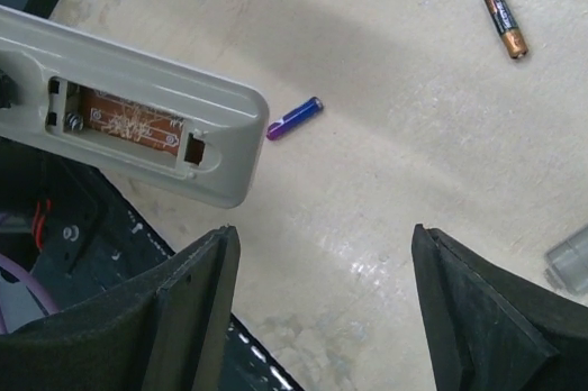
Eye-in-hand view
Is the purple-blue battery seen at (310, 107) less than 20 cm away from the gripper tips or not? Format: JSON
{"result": true}
